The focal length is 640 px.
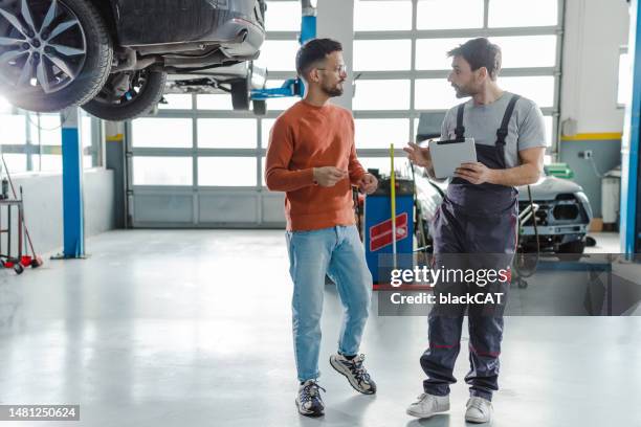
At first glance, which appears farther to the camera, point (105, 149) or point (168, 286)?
point (105, 149)

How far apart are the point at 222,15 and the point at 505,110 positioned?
1638 millimetres

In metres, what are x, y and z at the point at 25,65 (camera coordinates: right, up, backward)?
(-1.62, 0.82, -3.52)

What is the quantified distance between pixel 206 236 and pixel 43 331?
18.0ft

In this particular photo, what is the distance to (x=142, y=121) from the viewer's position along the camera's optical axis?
34.9ft

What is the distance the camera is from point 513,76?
1000 centimetres

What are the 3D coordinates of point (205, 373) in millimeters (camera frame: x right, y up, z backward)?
(-617, -860, -3438)

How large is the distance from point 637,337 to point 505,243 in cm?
207

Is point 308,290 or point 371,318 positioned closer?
point 308,290

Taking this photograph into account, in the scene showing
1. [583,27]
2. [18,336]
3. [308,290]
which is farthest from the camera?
[583,27]

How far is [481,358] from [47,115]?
23.9 feet

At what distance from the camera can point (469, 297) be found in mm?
2670

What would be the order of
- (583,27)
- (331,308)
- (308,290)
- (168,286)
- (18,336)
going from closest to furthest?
(308,290), (18,336), (331,308), (168,286), (583,27)

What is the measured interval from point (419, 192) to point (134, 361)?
4.04m

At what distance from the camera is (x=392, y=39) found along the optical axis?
10102mm

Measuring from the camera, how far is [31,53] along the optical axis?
3514mm

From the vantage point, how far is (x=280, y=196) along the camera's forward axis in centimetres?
1048

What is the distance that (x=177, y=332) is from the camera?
4.30 metres

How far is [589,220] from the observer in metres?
6.29

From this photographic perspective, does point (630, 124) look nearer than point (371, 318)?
No

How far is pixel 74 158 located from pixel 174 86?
2582 mm

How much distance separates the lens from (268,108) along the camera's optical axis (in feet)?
33.4

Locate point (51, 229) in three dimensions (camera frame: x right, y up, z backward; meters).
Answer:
(-3.50, -0.21, -8.32)
